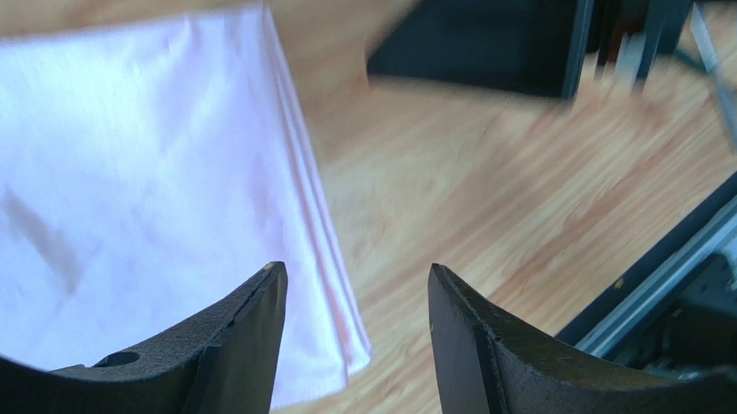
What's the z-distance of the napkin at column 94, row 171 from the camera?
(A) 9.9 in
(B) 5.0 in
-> (A) 9.9 in
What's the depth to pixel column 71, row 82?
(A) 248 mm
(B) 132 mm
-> (A) 248 mm
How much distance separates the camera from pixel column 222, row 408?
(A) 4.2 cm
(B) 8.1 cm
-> (B) 8.1 cm
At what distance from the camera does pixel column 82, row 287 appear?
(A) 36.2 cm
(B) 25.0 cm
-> (B) 25.0 cm
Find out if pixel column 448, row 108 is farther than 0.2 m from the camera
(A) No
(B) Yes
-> (B) Yes
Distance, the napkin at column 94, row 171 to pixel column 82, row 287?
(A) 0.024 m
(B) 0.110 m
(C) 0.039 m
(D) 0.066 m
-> (D) 0.066 m
